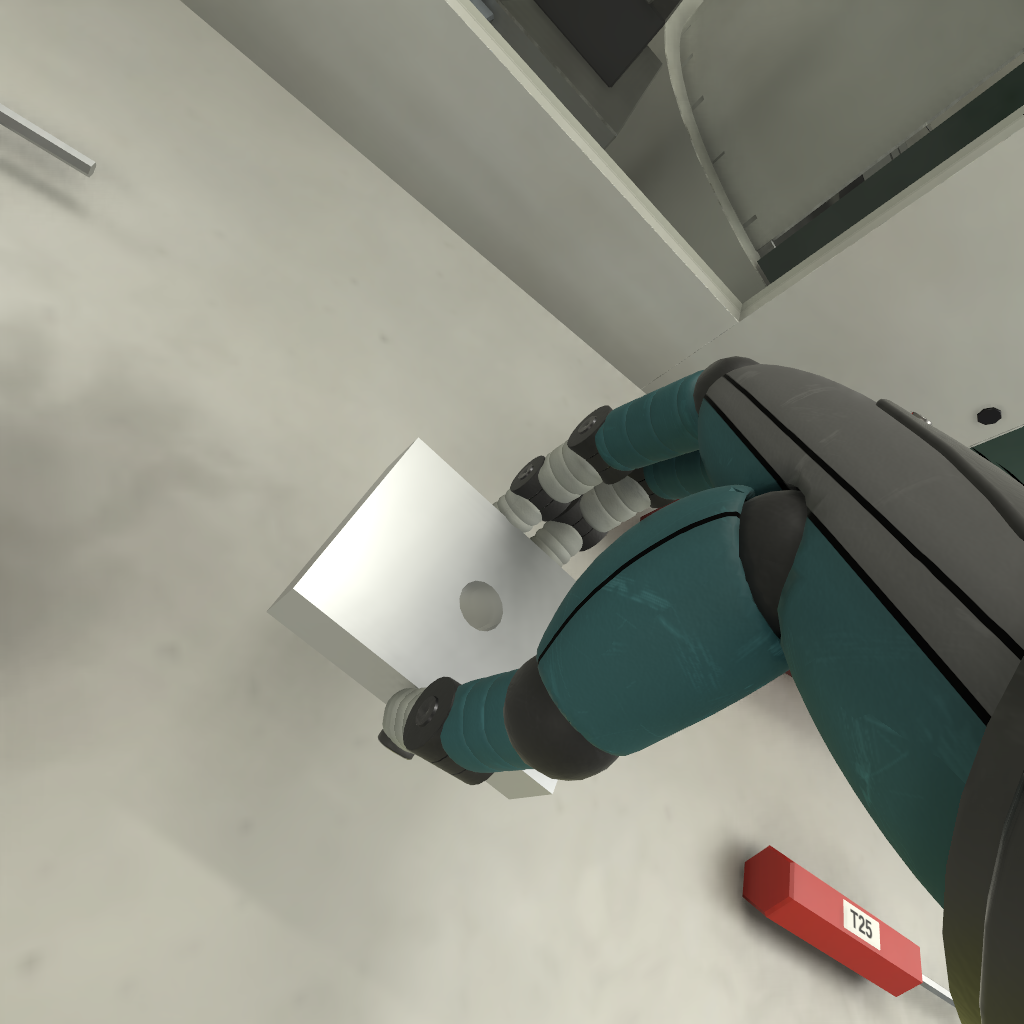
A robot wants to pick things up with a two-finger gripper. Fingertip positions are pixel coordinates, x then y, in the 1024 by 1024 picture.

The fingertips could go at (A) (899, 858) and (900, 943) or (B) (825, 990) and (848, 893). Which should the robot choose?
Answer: B

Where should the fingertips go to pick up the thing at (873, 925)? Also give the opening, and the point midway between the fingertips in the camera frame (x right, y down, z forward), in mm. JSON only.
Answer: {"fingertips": [[819, 991], [820, 875]], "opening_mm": 43, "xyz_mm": [127, 173, 270]}

